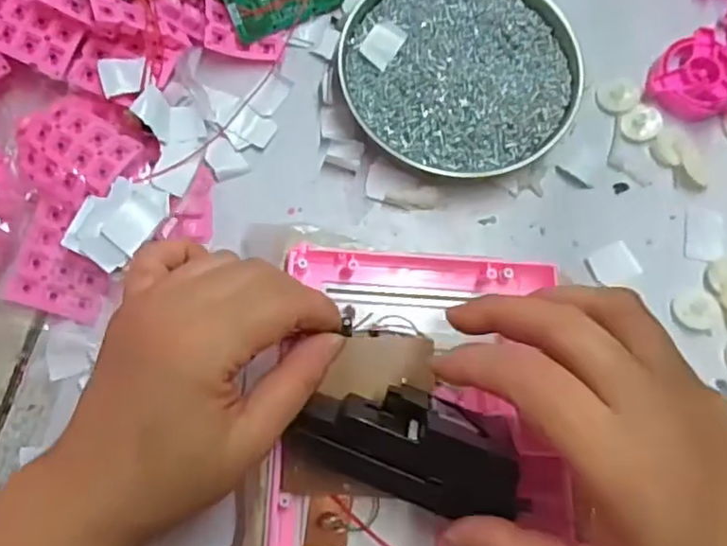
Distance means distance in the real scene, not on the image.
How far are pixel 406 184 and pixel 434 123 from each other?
0.040 metres

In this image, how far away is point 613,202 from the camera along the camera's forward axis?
0.384 meters

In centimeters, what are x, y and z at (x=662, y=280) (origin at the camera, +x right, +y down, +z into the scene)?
(16.2, 0.2, 37.6)

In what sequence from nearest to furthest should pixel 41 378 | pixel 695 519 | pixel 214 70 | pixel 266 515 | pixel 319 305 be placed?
1. pixel 695 519
2. pixel 319 305
3. pixel 266 515
4. pixel 41 378
5. pixel 214 70

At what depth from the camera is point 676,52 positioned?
1.273 ft

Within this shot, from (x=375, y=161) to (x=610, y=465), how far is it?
21.1 centimetres

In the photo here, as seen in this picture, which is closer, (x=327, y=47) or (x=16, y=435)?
(x=16, y=435)

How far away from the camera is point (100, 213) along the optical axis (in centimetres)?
30.2

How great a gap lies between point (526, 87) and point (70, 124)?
258 millimetres

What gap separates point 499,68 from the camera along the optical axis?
0.382 metres

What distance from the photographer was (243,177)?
1.185ft

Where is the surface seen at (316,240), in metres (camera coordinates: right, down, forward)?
(-0.026, -0.018, 0.333)

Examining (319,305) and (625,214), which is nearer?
(319,305)

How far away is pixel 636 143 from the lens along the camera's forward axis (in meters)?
0.392

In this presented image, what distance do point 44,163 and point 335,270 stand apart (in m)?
0.166

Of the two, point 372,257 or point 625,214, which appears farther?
point 625,214

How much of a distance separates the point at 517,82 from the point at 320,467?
0.242 metres

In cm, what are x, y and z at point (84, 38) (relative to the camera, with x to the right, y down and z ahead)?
(-15.6, -13.1, 32.9)

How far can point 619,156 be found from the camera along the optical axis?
0.390 m

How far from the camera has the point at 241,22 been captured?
360 millimetres

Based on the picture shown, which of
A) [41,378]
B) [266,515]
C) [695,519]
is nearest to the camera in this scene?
[695,519]

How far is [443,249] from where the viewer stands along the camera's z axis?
366mm
